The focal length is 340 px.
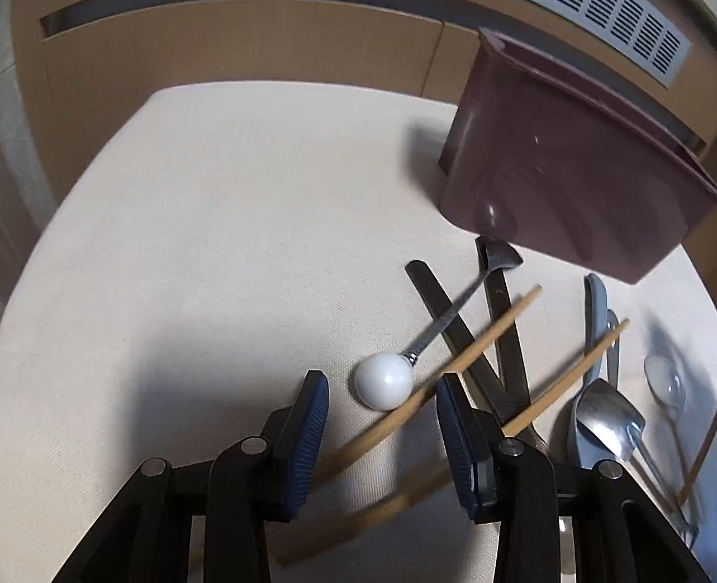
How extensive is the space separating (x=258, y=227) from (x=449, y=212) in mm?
109

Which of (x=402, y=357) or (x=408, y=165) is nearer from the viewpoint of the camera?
(x=402, y=357)

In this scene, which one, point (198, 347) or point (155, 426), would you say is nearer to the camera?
point (155, 426)

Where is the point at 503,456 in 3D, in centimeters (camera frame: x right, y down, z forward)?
(3.4, 3.9, 7.0)

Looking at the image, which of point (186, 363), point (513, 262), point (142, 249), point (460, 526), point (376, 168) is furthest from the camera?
point (376, 168)

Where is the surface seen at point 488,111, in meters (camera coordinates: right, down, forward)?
(0.061, -0.086, 0.139)

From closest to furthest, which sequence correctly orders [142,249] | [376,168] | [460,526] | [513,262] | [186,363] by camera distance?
[460,526] < [186,363] < [142,249] < [513,262] < [376,168]

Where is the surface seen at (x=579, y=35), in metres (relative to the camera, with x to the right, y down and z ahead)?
(0.213, -0.255, 0.215)

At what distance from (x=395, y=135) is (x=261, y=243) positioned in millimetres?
148

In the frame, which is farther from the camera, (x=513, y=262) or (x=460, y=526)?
(x=513, y=262)

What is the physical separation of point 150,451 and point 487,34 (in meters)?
0.26

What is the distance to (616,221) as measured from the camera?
0.16 meters

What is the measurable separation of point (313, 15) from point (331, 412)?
0.31m

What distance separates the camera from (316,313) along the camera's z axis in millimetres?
148

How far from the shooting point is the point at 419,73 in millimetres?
276

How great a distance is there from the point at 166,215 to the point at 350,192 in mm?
108

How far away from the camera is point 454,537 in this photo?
0.327 ft

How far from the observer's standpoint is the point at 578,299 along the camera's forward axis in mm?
180

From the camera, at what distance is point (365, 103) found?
0.27 m

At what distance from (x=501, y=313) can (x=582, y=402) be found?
62 millimetres

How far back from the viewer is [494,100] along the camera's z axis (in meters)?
0.13

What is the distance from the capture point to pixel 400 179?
0.21 meters

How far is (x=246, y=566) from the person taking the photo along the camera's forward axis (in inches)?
1.68
